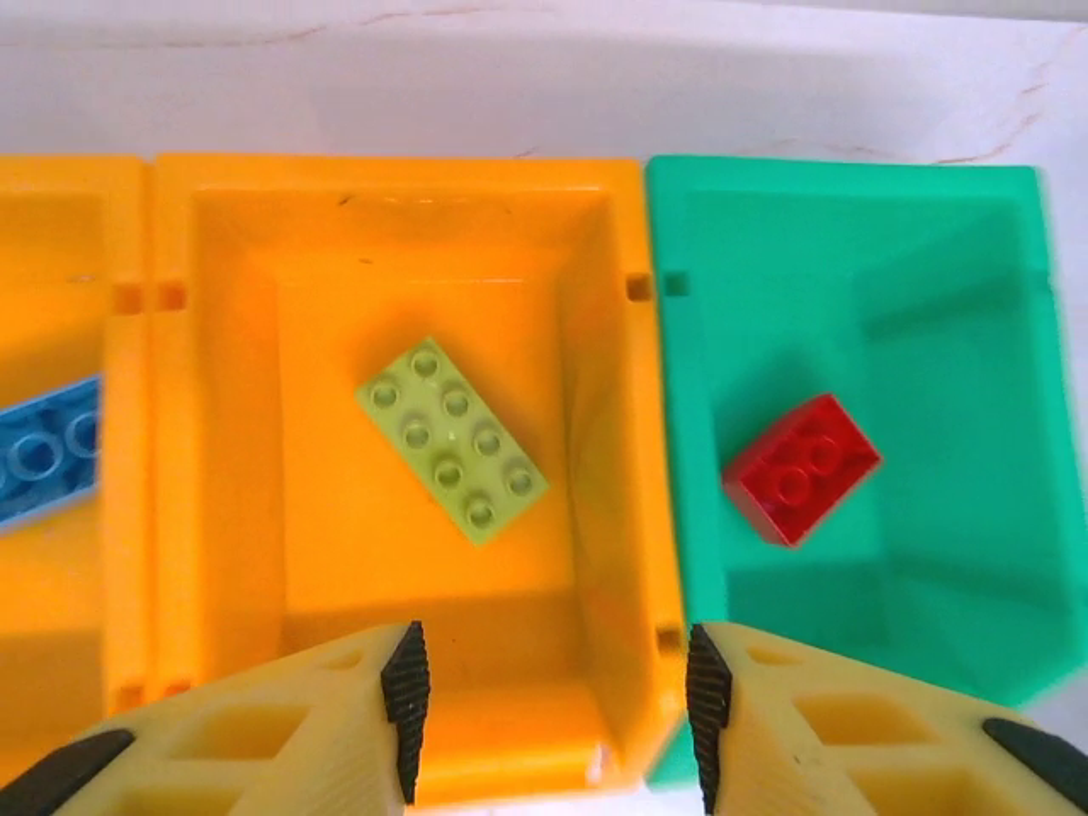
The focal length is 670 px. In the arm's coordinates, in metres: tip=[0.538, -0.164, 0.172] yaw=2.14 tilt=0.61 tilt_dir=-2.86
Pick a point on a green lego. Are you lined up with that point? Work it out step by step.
Green lego: at (425, 407)
Spot straight below the gripper: (478, 564)
Gap right in the image ≈ -0.018 m
Gap up in the image ≈ 0.051 m
Image right, in the arm's axes = (cos(yaw), sin(yaw)) = (cos(2.14), sin(2.14)) = (-0.539, 0.842)
Image up, in the arm's axes = (-sin(yaw), cos(yaw)) = (-0.842, -0.539)
Move = gap right × image right + gap up × image up = -0.018 × (-0.539, 0.842) + 0.051 × (-0.842, -0.539) = (-0.033, -0.043) m
Target = tip + move = (0.538, -0.164) + (-0.033, -0.043) = (0.505, -0.207) m
Distance to move = √((-0.033)² + (-0.043)²) = 0.054 m
Lined up (within 0.02 m)? 0.054 ≥ 0.02, so no
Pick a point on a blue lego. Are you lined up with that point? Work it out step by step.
Blue lego: at (46, 432)
Spot straight below the gripper: (478, 564)
Gap right in the image ≈ -0.129 m
Gap up in the image ≈ 0.043 m
Image right, in the arm's axes = (cos(yaw), sin(yaw)) = (cos(2.14), sin(2.14)) = (-0.539, 0.842)
Image up, in the arm's axes = (-sin(yaw), cos(yaw)) = (-0.842, -0.539)
Move = gap right × image right + gap up × image up = -0.129 × (-0.539, 0.842) + 0.043 × (-0.842, -0.539) = (0.033, -0.132) m
Target = tip + move = (0.538, -0.164) + (0.033, -0.132) = (0.571, -0.296) m
Distance to move = √(0.033² + (-0.132)²) = 0.136 m
Lined up (within 0.02 m)? 0.136 ≥ 0.02, so no
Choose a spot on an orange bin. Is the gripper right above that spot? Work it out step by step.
Orange bin: at (303, 271)
Spot straight below the gripper: (478, 564)
Gap right in the image ≈ -0.057 m
Gap up in the image ≈ 0.095 m
Image right, in the arm's axes = (cos(yaw), sin(yaw)) = (cos(2.14), sin(2.14)) = (-0.539, 0.842)
Image up, in the arm's axes = (-sin(yaw), cos(yaw)) = (-0.842, -0.539)
Move = gap right × image right + gap up × image up = -0.057 × (-0.539, 0.842) + 0.095 × (-0.842, -0.539) = (-0.049, -0.099) m
Target = tip + move = (0.538, -0.164) + (-0.049, -0.099) = (0.489, -0.263) m
Distance to move = √((-0.049)² + (-0.099)²) = 0.110 m
Lined up (within 0.02 m)? 0.110 ≥ 0.02, so no
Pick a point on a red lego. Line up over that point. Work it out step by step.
Red lego: at (787, 480)
Spot straight below the gripper: (478, 564)
Gap right in the image ≈ 0.106 m
Gap up in the image ≈ 0.026 m
Image right, in the arm's axes = (cos(yaw), sin(yaw)) = (cos(2.14), sin(2.14)) = (-0.539, 0.842)
Image up, in the arm's axes = (-sin(yaw), cos(yaw)) = (-0.842, -0.539)
Move = gap right × image right + gap up × image up = 0.106 × (-0.539, 0.842) + 0.026 × (-0.842, -0.539) = (-0.079, 0.075) m
Target = tip + move = (0.538, -0.164) + (-0.079, 0.075) = (0.459, -0.089) m
Distance to move = √((-0.079)² + 0.075²) = 0.109 m
Lined up already (within 0.02 m)? 0.109 ≥ 0.02, so no
